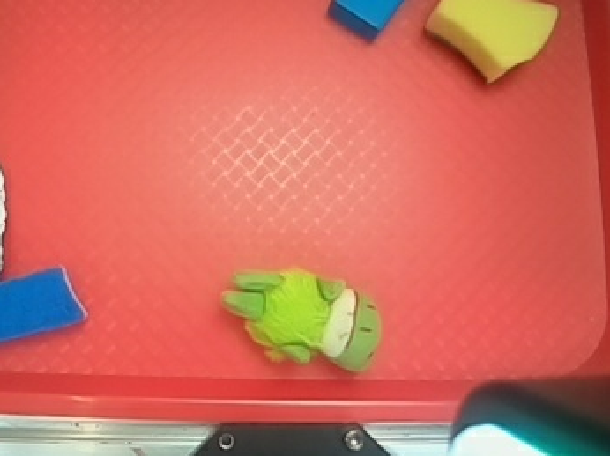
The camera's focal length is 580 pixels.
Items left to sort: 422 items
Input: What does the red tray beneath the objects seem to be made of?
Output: It seems to be made of textured plastic.
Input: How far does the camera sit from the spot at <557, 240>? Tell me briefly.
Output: I'd estimate 33.4 centimeters.
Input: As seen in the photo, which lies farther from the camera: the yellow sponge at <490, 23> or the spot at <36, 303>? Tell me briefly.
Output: I think the yellow sponge at <490, 23>.
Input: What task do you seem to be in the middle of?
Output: I seem to be picking or sorting small objects in a red tray.
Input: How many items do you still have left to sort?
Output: 422 items
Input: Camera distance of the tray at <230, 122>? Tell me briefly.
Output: 31.7 centimeters, roughly.
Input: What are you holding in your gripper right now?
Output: Nothing that I can see.
